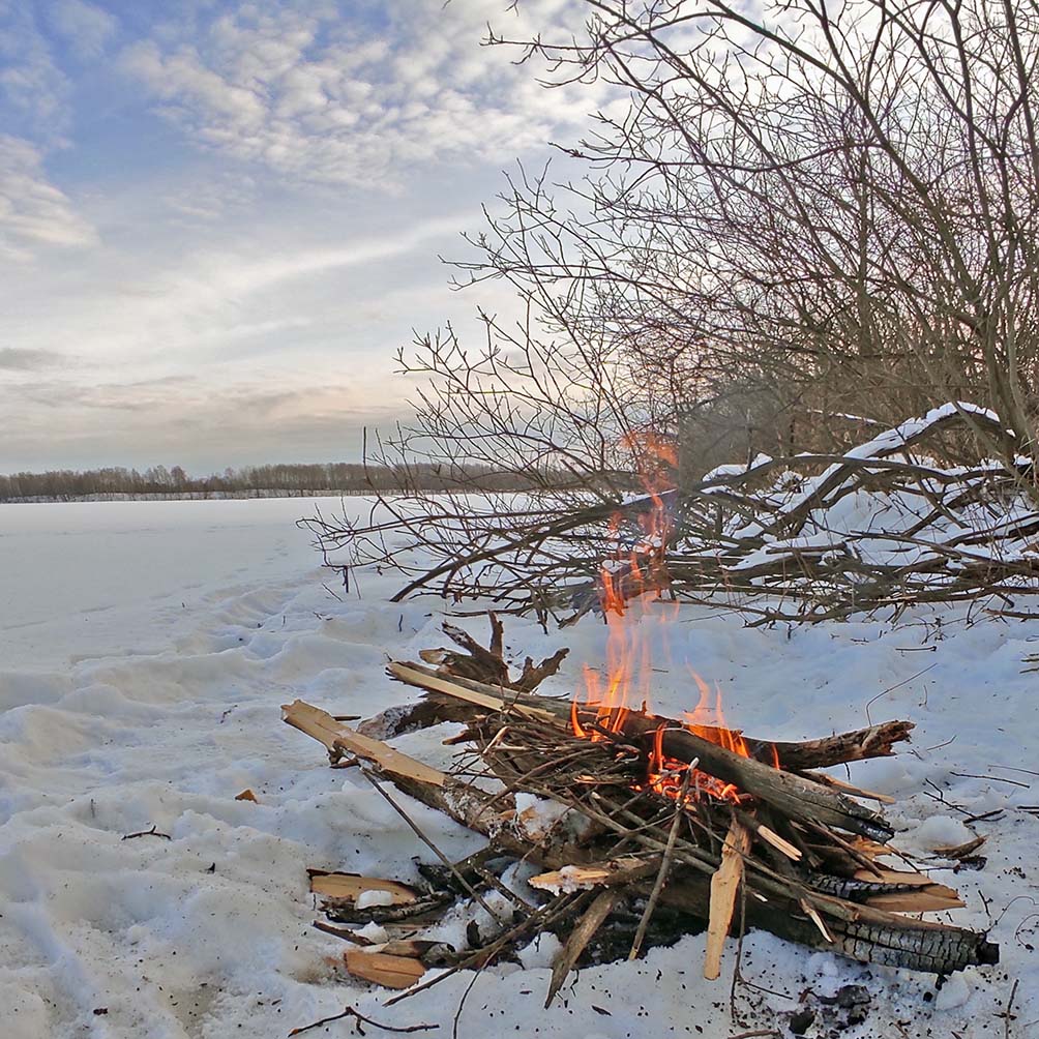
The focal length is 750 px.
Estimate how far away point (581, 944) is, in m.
2.305
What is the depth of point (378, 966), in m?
2.371
